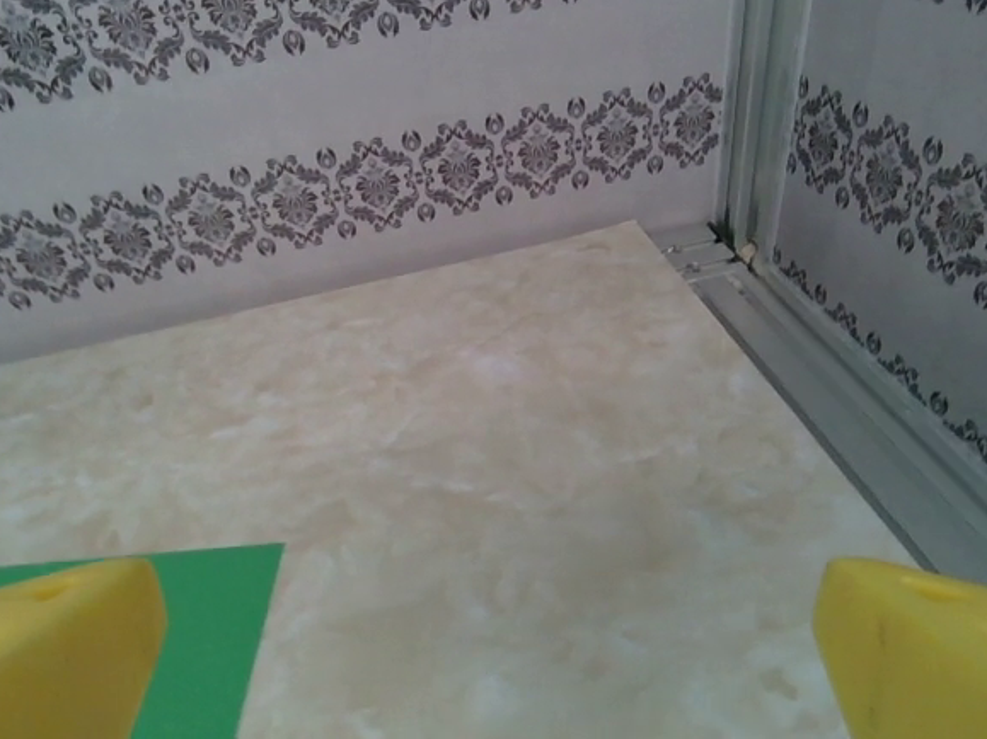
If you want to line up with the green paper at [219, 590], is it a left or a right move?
Left
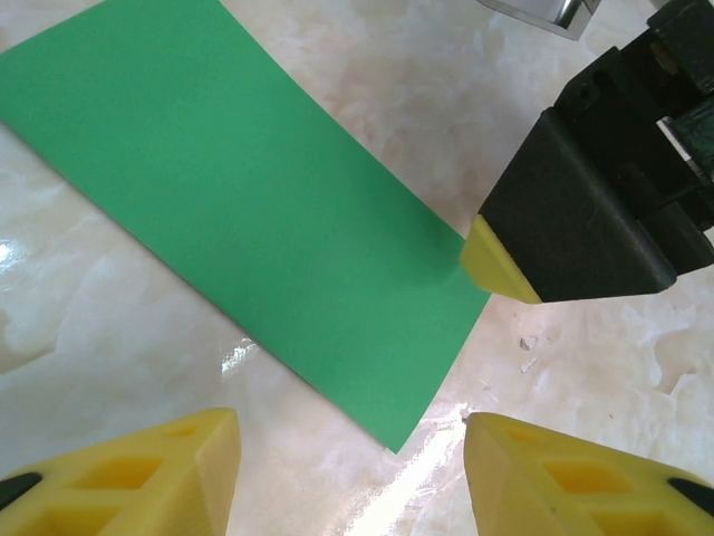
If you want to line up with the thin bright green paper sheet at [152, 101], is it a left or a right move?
Left
